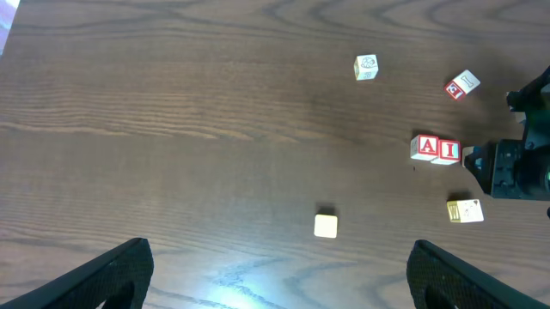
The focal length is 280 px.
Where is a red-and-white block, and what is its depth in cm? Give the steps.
Pixel: (424, 142)
Edge pixels: (424, 135), (424, 160)
Size in pixels = 160 − 135 = 25 px
Real size ≈ 3.7 cm
Distance from the camera = focal length × real size ÷ size in pixels = 280 × 3.7 ÷ 25 = 41.4 cm
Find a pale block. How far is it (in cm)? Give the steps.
Pixel: (465, 209)
Edge pixels: (464, 200), (466, 222)
Size in pixels = √((466 − 464)² + (222 − 200)²) = 22 px
Real size ≈ 3.0 cm
Distance from the camera = focal length × real size ÷ size in pixels = 280 × 3.0 ÷ 22 = 38.2 cm
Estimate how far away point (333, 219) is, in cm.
39.2
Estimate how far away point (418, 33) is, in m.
0.485
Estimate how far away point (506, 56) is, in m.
0.463
